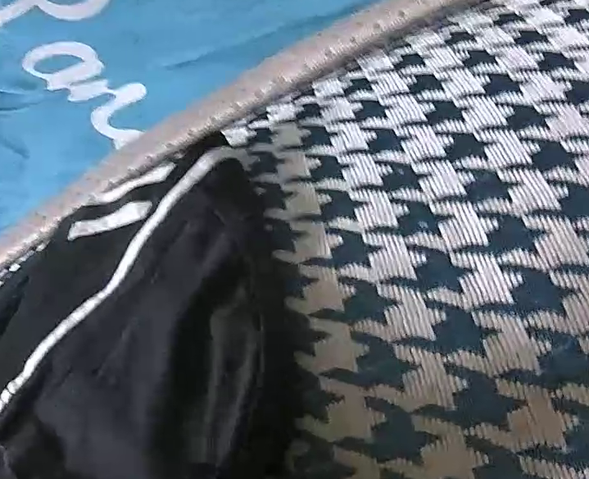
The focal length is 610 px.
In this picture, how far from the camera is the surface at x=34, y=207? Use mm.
roughly 333 millimeters
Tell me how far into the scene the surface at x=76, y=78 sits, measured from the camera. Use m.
roughly 0.31 meters
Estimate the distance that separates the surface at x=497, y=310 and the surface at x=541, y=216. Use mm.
roughly 34 millimeters
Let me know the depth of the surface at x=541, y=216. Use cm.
roughly 17 centimeters
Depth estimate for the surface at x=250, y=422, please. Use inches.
roughly 7 inches
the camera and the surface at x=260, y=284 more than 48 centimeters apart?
no
